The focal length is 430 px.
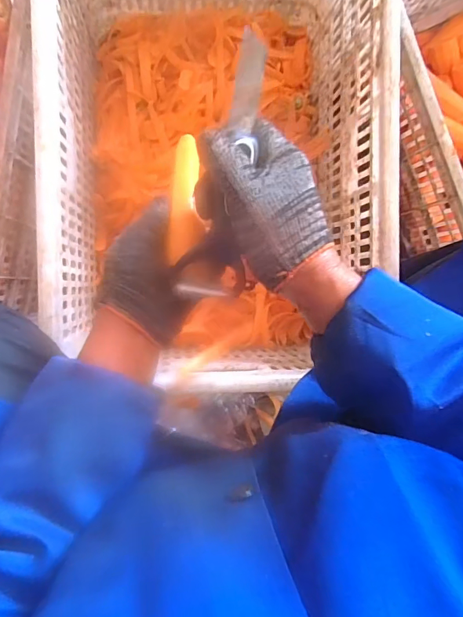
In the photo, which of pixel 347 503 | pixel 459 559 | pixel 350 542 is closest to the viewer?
pixel 459 559

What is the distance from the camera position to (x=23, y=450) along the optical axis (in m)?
0.296

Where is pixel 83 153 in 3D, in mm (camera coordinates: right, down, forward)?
(-229, -241, 641)

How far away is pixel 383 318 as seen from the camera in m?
0.303

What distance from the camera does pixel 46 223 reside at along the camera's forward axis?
46.9 centimetres

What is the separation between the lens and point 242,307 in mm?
690

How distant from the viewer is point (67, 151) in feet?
1.744

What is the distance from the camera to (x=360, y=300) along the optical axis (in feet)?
1.003

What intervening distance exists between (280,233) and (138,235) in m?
0.120

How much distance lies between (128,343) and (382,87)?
0.430 meters

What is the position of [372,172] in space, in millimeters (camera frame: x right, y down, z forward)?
(174, -170, 541)

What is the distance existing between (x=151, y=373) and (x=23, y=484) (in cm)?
12.1

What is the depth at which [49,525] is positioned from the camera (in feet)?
0.939

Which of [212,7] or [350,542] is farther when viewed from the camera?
[212,7]

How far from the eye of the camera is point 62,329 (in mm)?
503

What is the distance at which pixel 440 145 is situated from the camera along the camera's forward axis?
1.906ft

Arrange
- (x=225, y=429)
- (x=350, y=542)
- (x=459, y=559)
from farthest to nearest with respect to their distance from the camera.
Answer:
(x=225, y=429), (x=350, y=542), (x=459, y=559)

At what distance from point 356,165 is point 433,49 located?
12.03 inches

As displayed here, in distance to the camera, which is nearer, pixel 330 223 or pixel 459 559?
pixel 459 559

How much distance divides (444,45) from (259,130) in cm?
57.5

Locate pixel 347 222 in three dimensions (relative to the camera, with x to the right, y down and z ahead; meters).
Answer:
(0.166, -0.126, 0.630)

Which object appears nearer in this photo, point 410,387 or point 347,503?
point 347,503

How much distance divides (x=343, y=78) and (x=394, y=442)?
0.547m
